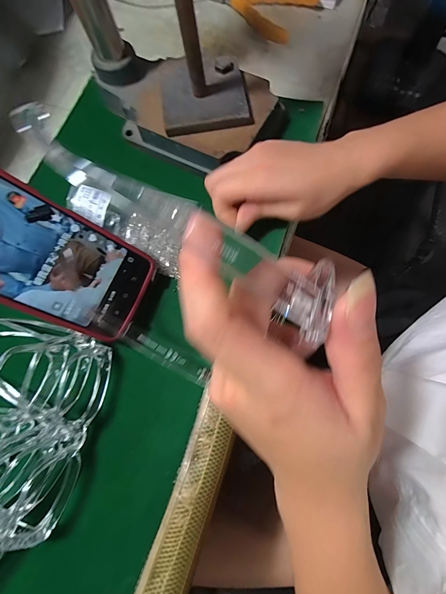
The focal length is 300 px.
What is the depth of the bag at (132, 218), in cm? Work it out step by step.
Opposite edges: (67, 197), (181, 239)
Actual size ≈ 11.3 cm
Apparent size = sqrt((181 - 67)^2 + (239 - 197)^2) = 121 px
Distance = focal length * actual size / apparent size = 300 * 11.3 / 121 = 28.0 cm
